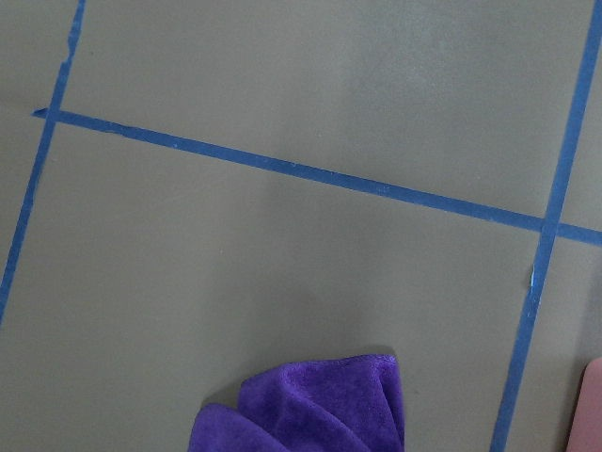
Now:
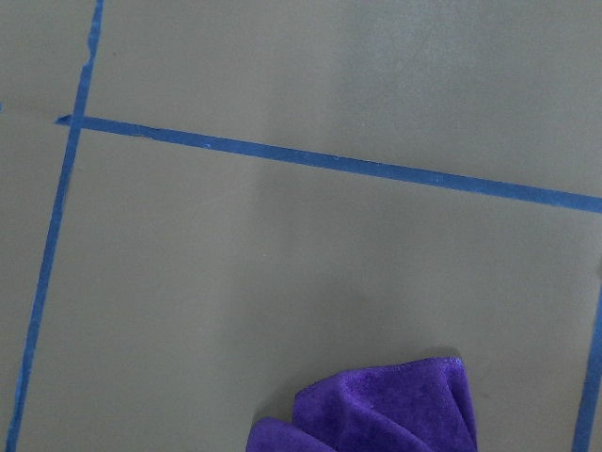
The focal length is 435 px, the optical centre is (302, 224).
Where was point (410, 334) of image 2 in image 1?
[351, 332]
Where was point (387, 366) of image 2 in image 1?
[327, 360]
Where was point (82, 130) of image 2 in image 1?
[57, 123]
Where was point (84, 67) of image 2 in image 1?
[62, 64]
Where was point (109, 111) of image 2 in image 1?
[84, 107]
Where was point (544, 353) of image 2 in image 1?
[470, 355]
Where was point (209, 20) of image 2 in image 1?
[183, 28]
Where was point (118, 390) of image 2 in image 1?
[77, 371]
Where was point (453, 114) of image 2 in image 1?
[402, 131]
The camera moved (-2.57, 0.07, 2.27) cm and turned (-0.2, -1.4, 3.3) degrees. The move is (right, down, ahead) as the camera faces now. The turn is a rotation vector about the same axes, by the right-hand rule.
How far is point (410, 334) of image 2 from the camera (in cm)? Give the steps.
Match in image 1: (351, 332)
Lens distortion: small
Corrected for the turn = (351, 332) rotated by (0.2, 1.4, -3.3) degrees = (368, 327)
Disparity in x = 368 - 410 = -42 px
Pixels from centre = 368 - 302 = 66 px
Depth = (focal length * move right - pixels from centre * move ahead) / disparity = (435 * (-2.57) - 66 * 2.27) / (-42) = (-1117.95 - 149.82) / (-42) = -1267.77 / (-42) = 30.2 cm
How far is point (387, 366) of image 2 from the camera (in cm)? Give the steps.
Match in image 1: (327, 360)
Lens distortion: small
Corrected for the turn = (327, 360) rotated by (0.2, 1.4, -3.3) degrees = (345, 357)
Disparity in x = 345 - 387 = -42 px
Pixels from centre = 345 - 302 = 43 px
Depth = (focal length * move right - pixels from centre * move ahead) / disparity = (435 * (-2.57) - 43 * 2.27) / (-42) = (-1117.95 - 97.61) / (-42) = -1215.56 / (-42) = 28.9 cm
